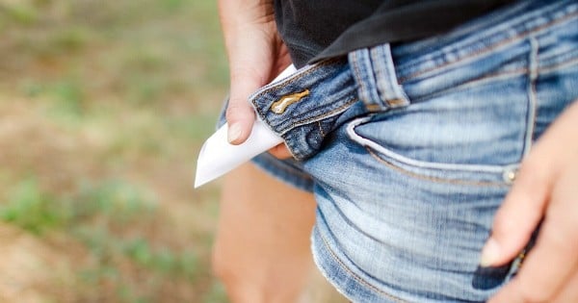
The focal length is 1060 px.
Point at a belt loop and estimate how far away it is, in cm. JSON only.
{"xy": [377, 78], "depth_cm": 80.8}
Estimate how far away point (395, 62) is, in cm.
81.3
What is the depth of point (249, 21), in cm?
104.7
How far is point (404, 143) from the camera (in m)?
0.81
